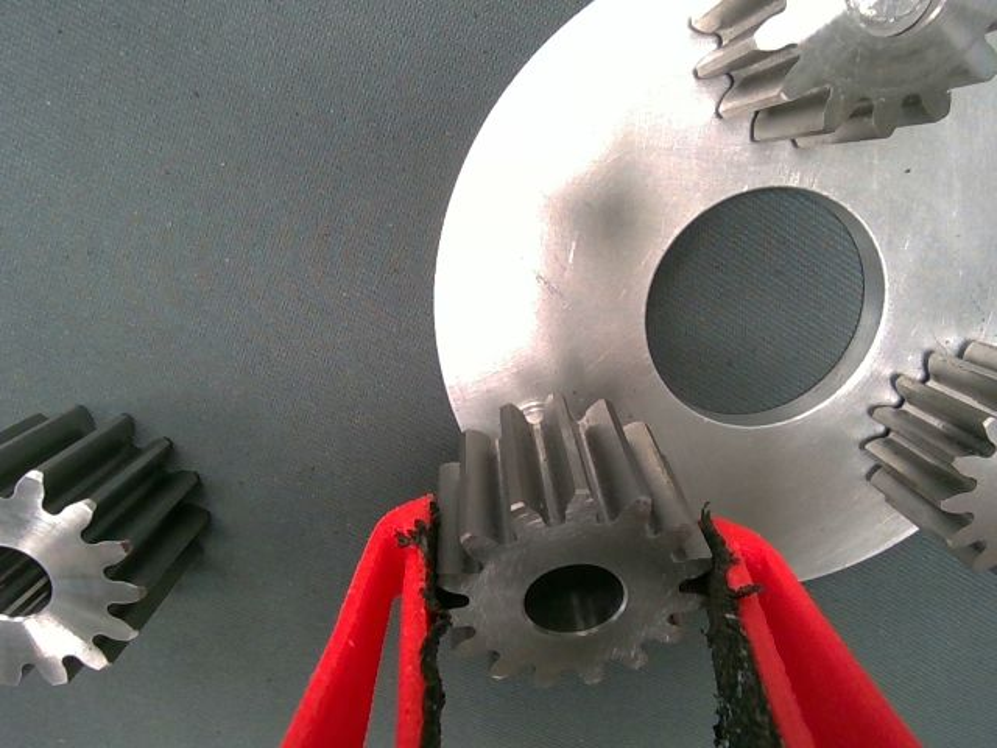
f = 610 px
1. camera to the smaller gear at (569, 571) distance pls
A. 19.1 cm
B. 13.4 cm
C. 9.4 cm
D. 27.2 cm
C. 9.4 cm
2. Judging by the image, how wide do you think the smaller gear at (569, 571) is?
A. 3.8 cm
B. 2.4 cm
A. 3.8 cm
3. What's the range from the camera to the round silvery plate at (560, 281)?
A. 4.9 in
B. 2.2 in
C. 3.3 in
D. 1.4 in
A. 4.9 in
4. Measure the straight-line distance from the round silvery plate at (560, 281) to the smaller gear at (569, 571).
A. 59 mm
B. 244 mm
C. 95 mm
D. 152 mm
A. 59 mm
